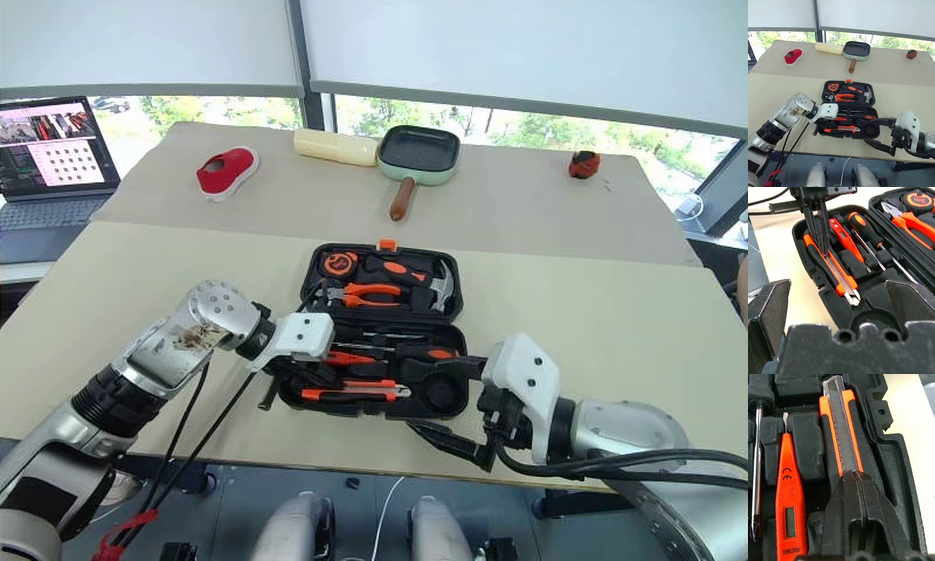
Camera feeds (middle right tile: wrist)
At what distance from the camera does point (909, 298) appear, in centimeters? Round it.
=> 8
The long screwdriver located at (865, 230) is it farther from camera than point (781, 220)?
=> no
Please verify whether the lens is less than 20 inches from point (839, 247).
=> yes
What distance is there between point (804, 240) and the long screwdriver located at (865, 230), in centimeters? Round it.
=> 10
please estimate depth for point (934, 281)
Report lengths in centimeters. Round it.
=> 21
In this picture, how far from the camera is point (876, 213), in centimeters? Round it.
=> 28
